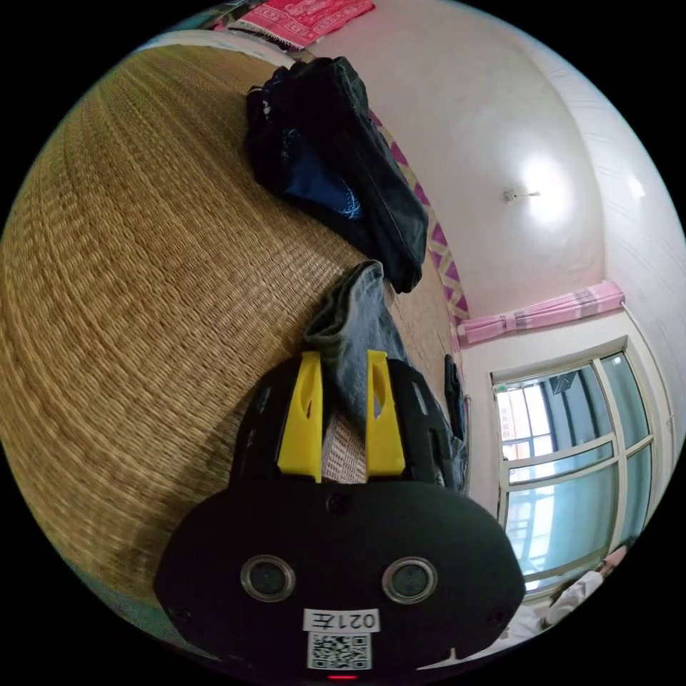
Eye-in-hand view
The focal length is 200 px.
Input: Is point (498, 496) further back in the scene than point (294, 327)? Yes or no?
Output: Yes.
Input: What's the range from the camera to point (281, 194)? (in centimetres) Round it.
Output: 18
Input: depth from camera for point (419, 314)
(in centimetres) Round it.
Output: 64
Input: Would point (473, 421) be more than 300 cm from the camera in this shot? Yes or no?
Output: No.
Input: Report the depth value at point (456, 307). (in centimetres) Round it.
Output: 214
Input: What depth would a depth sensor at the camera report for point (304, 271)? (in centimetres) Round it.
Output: 21
